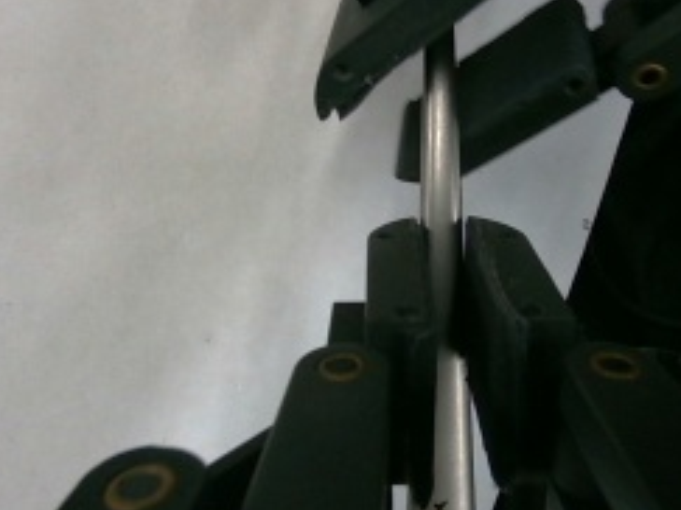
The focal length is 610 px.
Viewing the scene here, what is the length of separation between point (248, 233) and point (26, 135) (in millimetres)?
53

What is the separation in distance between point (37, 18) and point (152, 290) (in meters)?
0.067

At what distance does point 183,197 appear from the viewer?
14.8 cm

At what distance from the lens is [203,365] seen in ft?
0.497

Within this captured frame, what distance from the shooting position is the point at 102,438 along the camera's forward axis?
148 mm

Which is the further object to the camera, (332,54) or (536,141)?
(536,141)

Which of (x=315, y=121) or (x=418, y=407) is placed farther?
(x=315, y=121)

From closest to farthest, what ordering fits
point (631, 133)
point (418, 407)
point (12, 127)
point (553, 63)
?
point (418, 407), point (553, 63), point (12, 127), point (631, 133)

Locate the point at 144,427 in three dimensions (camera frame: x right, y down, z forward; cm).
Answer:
(-4.6, 4.1, 15.0)

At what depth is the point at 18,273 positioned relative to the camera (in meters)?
0.143

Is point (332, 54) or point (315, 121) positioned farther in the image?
point (315, 121)

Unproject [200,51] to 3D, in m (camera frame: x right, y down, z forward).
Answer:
(-0.033, -0.049, 0.147)

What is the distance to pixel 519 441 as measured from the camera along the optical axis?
0.069 meters

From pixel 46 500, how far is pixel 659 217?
235mm

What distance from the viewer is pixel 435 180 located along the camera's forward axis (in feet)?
0.309

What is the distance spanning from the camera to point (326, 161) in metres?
0.154

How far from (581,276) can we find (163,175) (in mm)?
178

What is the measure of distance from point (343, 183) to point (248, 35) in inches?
1.69

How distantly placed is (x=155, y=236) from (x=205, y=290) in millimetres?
17

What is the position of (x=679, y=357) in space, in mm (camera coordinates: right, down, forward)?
(138, 42, 238)

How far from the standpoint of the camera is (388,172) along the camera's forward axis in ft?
0.517

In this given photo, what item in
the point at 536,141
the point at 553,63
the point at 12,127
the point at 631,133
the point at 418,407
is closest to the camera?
the point at 418,407

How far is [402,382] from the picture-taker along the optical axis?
0.071 meters
